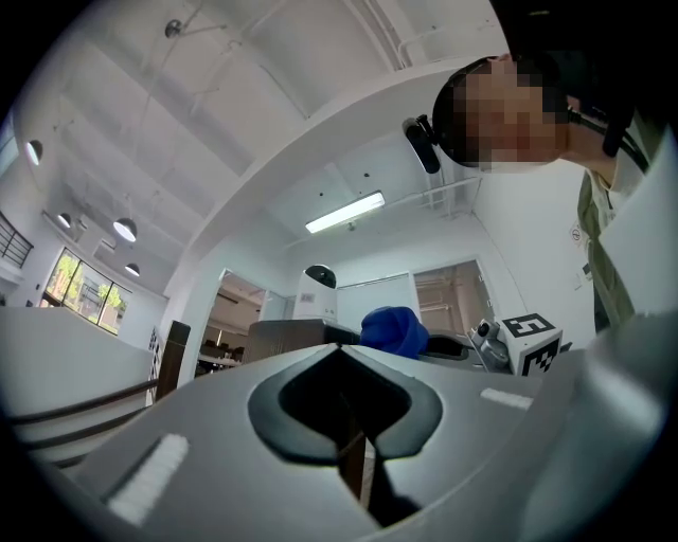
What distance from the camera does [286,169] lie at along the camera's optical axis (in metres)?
0.84

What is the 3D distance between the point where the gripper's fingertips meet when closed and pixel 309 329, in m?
0.08

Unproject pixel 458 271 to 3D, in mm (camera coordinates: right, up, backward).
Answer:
(1821, -29, -2127)

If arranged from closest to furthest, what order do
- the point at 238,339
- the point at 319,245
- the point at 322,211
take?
the point at 322,211 < the point at 319,245 < the point at 238,339

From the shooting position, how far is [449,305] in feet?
7.62

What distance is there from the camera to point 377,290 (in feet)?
8.29

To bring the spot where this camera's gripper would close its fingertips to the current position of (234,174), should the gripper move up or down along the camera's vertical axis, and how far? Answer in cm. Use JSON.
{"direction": "up", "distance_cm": 151.0}

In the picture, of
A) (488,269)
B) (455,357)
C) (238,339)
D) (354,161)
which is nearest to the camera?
(455,357)

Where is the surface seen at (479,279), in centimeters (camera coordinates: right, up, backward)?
(202.3, -15.0, -187.9)

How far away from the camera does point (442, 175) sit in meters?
2.01

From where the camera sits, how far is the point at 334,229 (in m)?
3.50

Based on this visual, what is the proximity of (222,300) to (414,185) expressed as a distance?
17.532 feet

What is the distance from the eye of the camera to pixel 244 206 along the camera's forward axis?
1.08 meters

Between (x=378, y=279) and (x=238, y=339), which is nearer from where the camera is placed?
(x=378, y=279)

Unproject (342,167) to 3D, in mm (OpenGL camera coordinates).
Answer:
(52, 1612, -2275)

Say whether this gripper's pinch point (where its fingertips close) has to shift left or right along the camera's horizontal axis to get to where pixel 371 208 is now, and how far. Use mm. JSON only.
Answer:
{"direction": "right", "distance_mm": 424}

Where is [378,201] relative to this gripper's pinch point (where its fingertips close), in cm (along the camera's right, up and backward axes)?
(51.0, 95.3, -187.4)

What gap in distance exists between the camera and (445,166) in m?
1.85

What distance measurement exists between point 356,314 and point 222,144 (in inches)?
131.00

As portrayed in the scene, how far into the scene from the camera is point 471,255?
192.7cm

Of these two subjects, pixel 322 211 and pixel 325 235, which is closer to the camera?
pixel 322 211

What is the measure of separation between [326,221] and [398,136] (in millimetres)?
1618

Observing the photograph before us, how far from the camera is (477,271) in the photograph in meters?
1.90

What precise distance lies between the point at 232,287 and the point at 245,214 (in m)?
3.44

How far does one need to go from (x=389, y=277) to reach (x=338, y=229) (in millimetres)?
1575

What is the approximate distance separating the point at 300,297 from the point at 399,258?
253.0 cm
